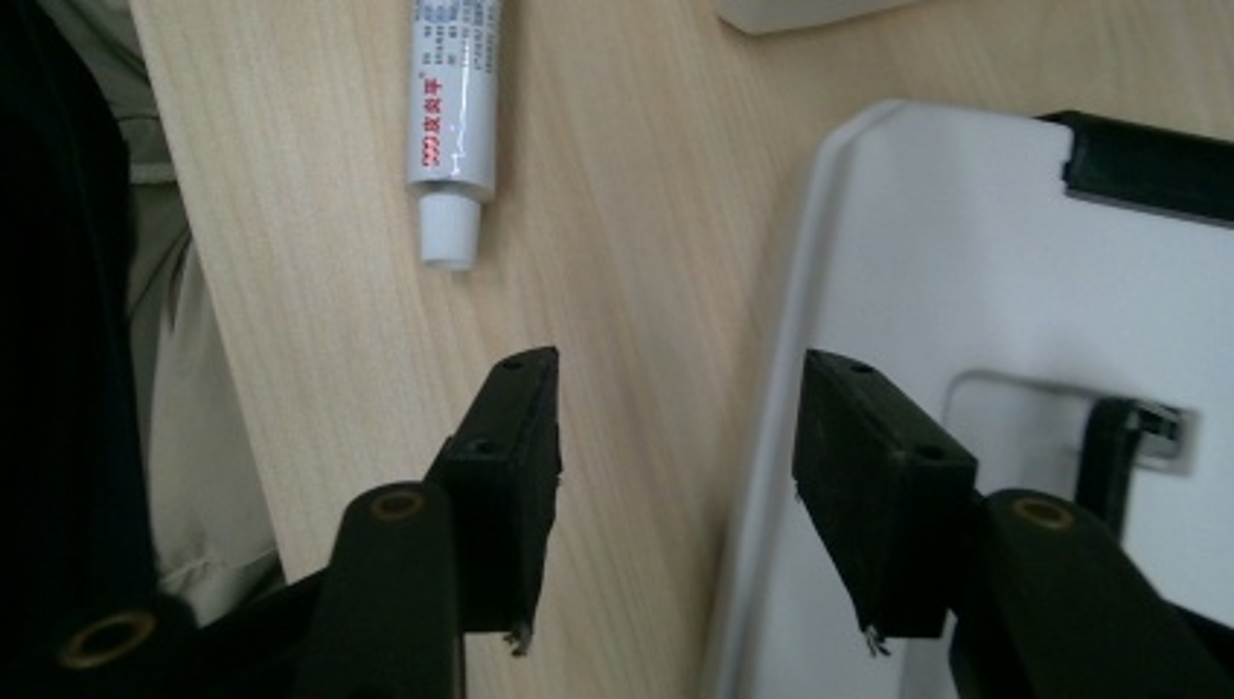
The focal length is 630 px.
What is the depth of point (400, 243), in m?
0.169
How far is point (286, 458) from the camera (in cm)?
16.6
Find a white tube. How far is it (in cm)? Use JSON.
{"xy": [455, 48], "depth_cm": 15.3}
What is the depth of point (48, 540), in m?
0.219
